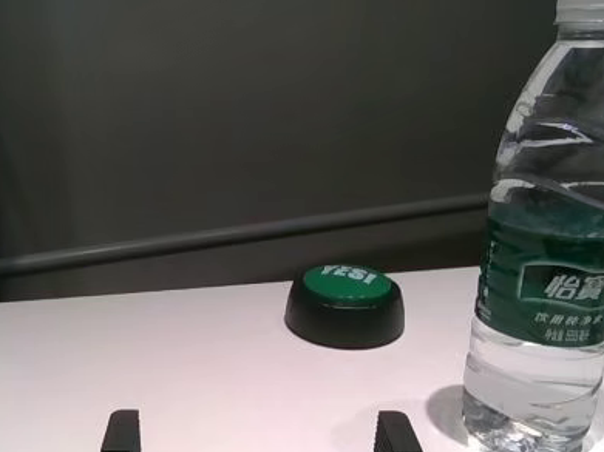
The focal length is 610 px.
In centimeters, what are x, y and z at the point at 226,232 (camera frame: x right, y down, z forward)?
(-9.7, 0.8, 76.7)

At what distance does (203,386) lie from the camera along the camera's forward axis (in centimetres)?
35.8

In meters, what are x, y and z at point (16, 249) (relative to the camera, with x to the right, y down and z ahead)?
(-0.409, 0.032, 0.824)

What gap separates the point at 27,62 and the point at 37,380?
0.548 meters

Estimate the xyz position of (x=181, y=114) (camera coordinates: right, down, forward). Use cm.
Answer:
(-17.5, -16.0, 87.0)

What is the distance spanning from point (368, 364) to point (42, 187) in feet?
1.974

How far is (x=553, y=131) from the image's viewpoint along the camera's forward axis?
0.273 meters

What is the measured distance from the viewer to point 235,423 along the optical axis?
32.4cm

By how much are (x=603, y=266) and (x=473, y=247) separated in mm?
933

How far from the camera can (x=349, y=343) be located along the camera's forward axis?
0.408 m

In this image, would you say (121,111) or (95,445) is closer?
(95,445)

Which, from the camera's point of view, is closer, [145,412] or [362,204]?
[145,412]

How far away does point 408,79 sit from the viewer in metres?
1.020

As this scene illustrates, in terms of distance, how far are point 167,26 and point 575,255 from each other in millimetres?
689

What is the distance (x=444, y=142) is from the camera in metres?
1.089

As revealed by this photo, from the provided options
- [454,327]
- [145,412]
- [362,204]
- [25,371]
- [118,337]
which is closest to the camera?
[145,412]

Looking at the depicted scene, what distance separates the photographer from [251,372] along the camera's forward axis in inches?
14.75

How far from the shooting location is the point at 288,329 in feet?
1.420

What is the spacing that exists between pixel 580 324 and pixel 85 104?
70.2 centimetres

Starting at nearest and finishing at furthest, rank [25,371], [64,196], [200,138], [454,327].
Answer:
[25,371] < [454,327] < [64,196] < [200,138]

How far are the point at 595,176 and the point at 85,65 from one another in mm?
693

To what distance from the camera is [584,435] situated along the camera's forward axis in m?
0.314

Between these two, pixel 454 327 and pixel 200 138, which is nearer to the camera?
pixel 454 327
